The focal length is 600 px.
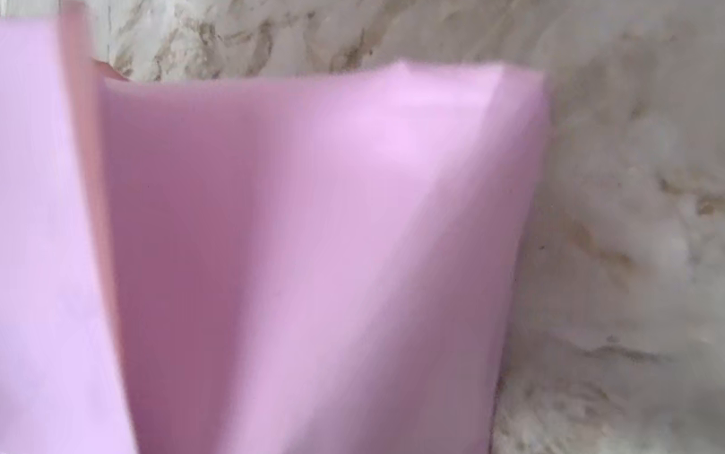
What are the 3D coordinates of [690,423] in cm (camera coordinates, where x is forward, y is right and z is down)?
(10.6, 6.0, 3.4)

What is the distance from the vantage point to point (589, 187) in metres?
0.122

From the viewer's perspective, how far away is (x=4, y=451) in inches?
5.55

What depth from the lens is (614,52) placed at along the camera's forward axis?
119mm

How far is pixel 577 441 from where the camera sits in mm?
120

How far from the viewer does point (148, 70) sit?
0.845ft

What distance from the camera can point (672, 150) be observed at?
111 millimetres

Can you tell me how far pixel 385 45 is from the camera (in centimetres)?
16.3

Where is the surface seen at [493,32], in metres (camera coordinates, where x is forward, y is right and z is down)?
(0.139, 0.030, -0.040)

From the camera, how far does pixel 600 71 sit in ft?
0.397

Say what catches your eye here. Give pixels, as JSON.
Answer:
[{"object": "paper", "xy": [284, 307]}]
